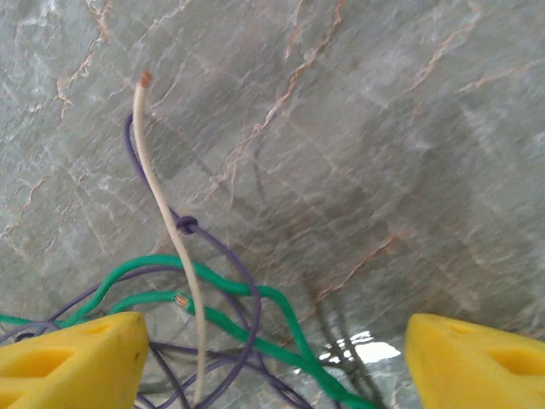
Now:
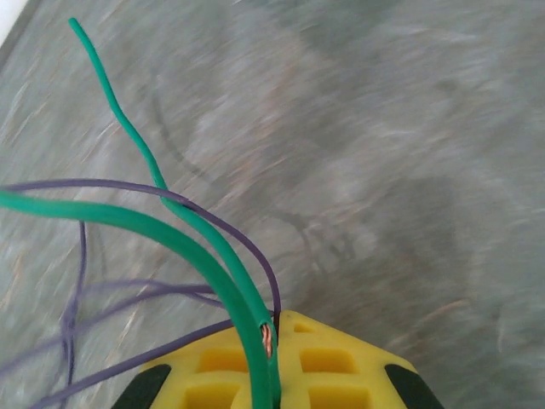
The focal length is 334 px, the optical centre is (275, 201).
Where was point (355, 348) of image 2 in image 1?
on the gripper
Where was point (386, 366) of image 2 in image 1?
on the gripper
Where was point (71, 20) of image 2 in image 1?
out of view
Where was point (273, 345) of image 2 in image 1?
on the gripper
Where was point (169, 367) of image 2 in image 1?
on the gripper
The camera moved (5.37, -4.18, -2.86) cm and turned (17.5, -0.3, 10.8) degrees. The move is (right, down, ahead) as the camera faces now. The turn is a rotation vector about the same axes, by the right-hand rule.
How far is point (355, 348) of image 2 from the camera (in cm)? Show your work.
Match in image 1: it moves with the camera, so can't triangulate
Depth ≈ 7.0 cm
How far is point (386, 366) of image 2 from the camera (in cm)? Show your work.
Match in image 1: it moves with the camera, so can't triangulate
Depth ≈ 6.3 cm
